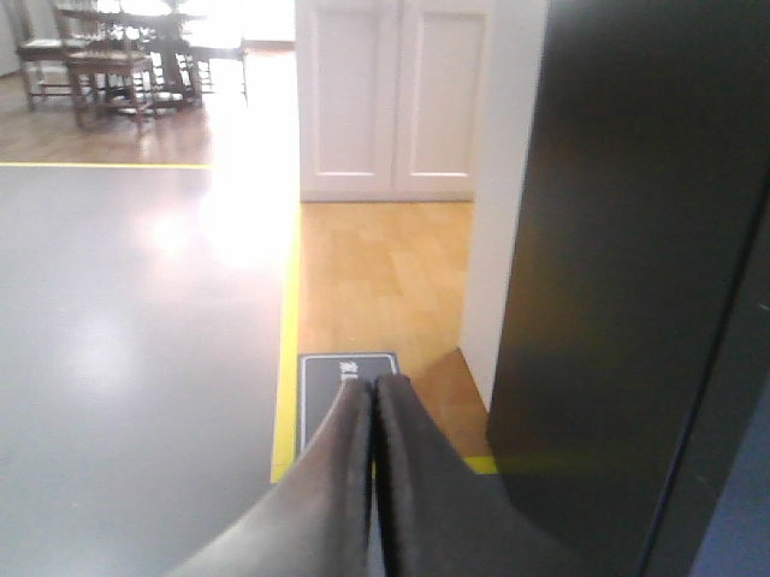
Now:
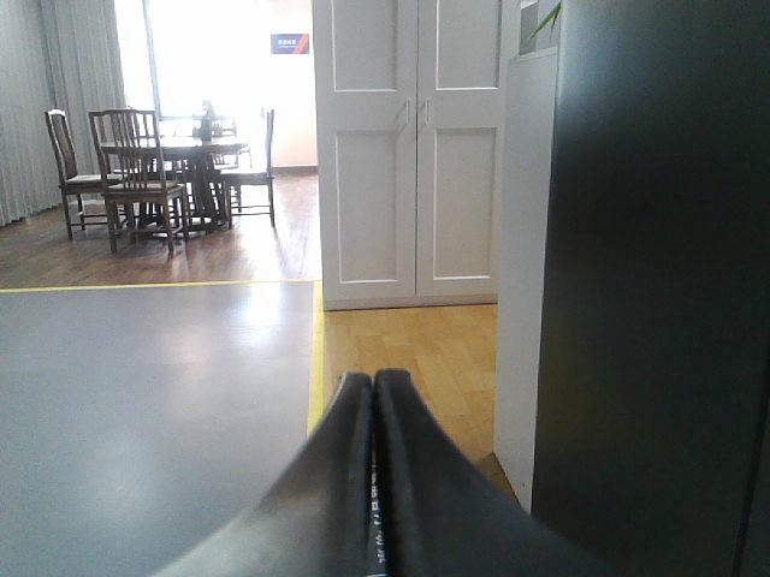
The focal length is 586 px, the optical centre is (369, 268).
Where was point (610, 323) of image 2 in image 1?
[583, 241]
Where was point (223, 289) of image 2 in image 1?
[195, 173]
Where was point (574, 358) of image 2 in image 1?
[545, 270]
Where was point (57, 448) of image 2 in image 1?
[34, 329]
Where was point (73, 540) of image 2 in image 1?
[57, 416]
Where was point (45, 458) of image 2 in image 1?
[23, 338]
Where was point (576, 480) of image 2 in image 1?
[535, 379]
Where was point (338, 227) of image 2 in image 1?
[316, 116]
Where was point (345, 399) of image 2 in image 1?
on the gripper
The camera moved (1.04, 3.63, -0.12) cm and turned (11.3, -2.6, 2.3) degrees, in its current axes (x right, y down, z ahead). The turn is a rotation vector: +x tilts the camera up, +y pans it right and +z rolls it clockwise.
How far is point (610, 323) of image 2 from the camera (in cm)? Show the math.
Same point in image 1: (583, 241)
Lens distortion: small
With the camera's turn undone = (583, 241) rotated by (-11.3, 2.6, -2.3) degrees = (617, 348)
Shift in y = 348 - 323 = 25 px
Pixels from centre = 348 - 268 = 80 px
Depth = (focal length × move down - pixels from centre × move ahead) / shift = (586 × 3.63 - 80 × (-0.12)) / 25 = (2127.18 - (-9.6)) / 25 = 2136.78 / 25 = 85.5 cm
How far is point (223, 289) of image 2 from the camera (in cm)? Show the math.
Same point in image 1: (195, 173)
Lens distortion: small
With the camera's turn undone = (195, 173) rotated by (-11.3, 2.6, -2.3) degrees = (224, 296)
Shift in y = 296 - 289 = 7 px, too small to triangulate
Depth ≈ 302.0 cm
